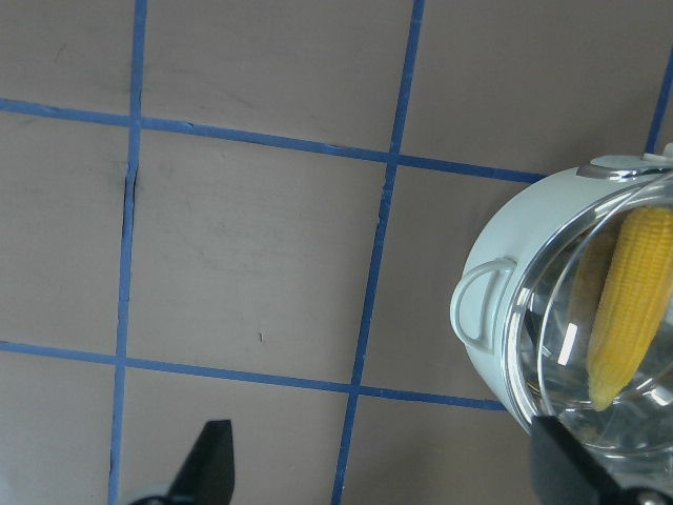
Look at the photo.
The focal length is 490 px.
Query: nearer the camera? the spot at (460, 447) or the spot at (233, 158)
Result: That's the spot at (233, 158).
Query: I'd like the distance from the camera to the spot at (326, 322).
Result: Around 49.0 centimeters.
Query: How far does the spot at (638, 469) lie from the point of view of this shot?
Result: It's about 39.5 centimeters away.
Query: Along the viewing direction, how far away is the spot at (256, 162)?
Result: It's about 45.5 centimeters away.
